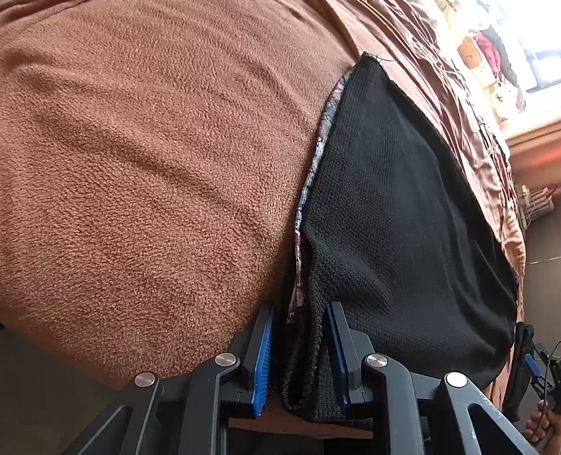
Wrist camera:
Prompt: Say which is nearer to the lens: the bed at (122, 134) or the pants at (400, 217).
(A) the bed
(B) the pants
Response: (A) the bed

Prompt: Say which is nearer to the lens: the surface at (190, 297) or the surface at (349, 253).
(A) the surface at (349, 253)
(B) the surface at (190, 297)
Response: (B) the surface at (190, 297)

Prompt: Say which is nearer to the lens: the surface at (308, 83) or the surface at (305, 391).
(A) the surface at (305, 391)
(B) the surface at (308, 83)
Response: (A) the surface at (305, 391)

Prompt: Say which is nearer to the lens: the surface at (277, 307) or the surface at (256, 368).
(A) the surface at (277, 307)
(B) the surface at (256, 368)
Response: (B) the surface at (256, 368)

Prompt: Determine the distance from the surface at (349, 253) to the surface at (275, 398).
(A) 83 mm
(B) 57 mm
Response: (A) 83 mm

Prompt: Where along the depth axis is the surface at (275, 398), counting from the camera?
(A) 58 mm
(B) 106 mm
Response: (B) 106 mm

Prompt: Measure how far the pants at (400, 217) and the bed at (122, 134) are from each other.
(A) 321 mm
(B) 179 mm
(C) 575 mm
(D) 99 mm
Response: (B) 179 mm

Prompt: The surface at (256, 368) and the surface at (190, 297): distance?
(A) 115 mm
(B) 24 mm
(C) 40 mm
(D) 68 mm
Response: (C) 40 mm

